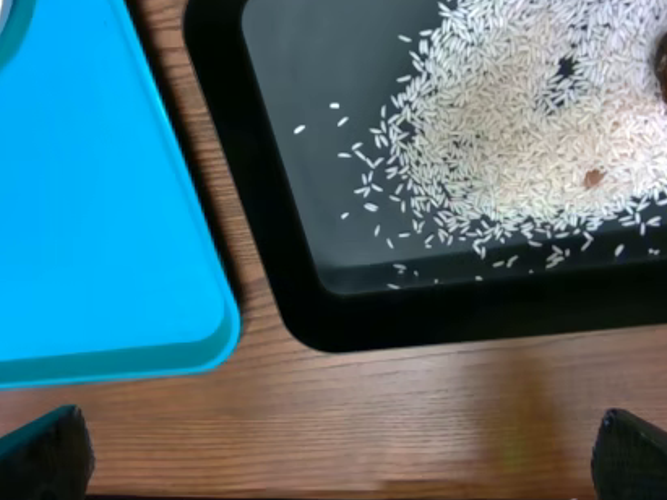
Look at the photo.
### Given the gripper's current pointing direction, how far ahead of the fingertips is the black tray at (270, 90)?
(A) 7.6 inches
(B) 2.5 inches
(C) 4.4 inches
A

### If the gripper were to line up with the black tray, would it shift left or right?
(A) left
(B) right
A

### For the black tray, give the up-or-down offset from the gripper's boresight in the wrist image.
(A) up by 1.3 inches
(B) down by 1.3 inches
A

